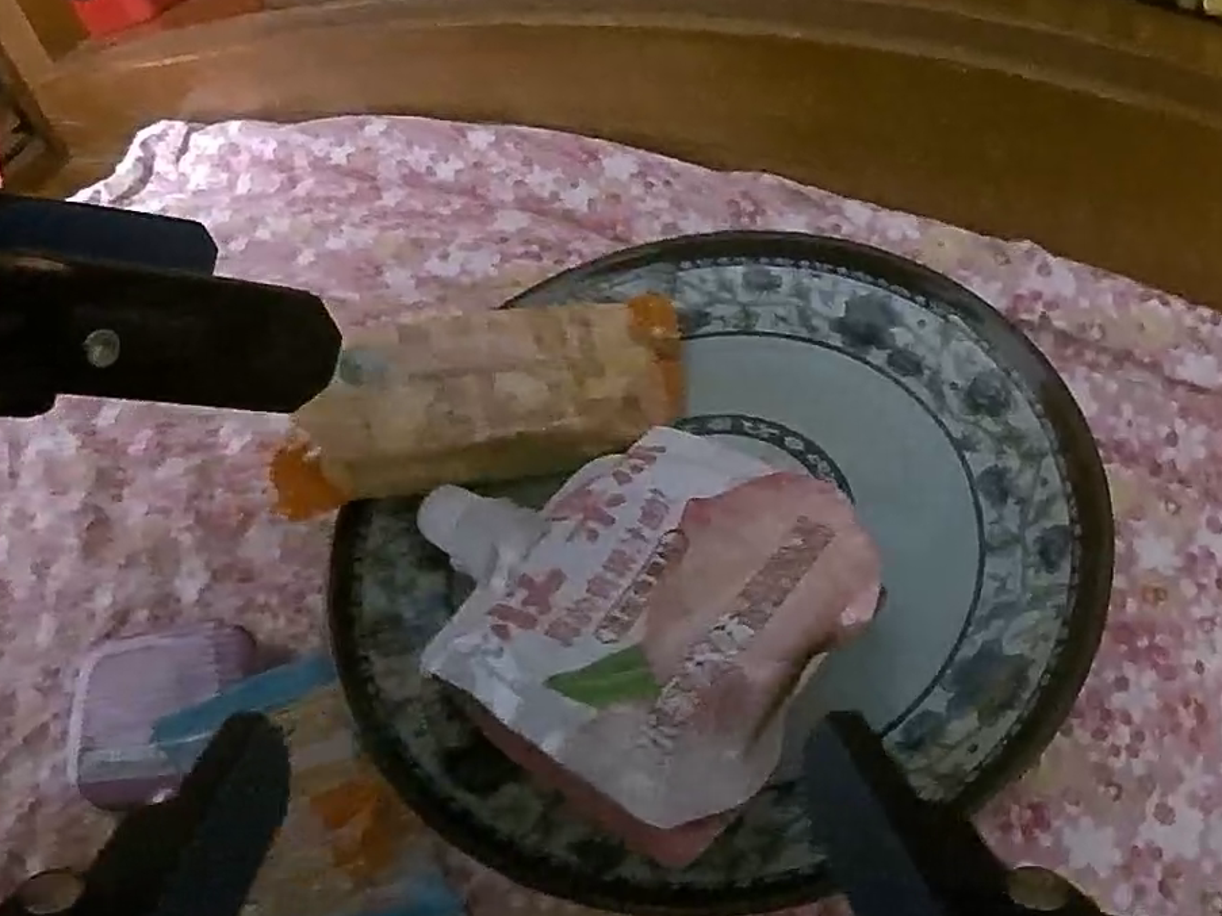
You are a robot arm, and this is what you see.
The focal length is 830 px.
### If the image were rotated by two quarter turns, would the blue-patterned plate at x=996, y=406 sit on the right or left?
left

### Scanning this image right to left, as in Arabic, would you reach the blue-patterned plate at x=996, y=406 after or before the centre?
before

